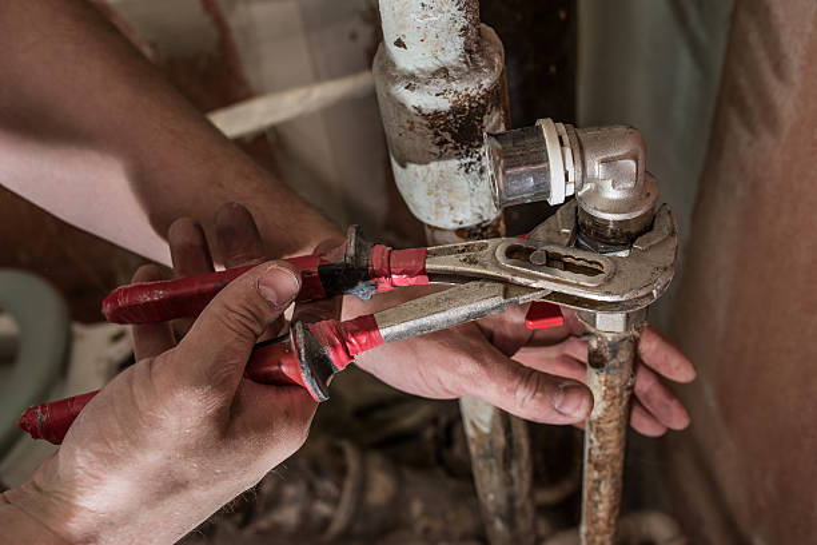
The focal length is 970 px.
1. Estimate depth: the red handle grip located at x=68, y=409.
About 35.5 centimetres.
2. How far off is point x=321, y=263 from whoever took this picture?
Estimated at 37.6 centimetres.
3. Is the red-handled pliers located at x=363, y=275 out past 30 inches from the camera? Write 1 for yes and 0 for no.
0
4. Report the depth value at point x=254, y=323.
Maybe 34.5 centimetres.
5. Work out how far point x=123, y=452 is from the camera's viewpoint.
That's 32.7 centimetres.
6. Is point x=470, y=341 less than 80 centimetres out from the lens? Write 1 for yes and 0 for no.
1
